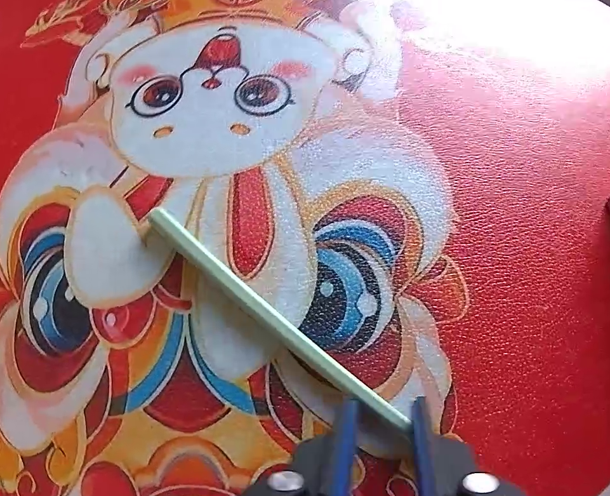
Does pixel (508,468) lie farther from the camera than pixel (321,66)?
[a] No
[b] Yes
a
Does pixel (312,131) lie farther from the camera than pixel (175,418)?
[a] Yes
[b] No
a
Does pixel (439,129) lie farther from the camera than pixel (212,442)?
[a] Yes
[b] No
a
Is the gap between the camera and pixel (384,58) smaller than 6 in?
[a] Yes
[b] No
b
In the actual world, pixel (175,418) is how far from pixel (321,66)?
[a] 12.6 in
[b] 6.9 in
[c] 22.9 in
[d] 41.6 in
b
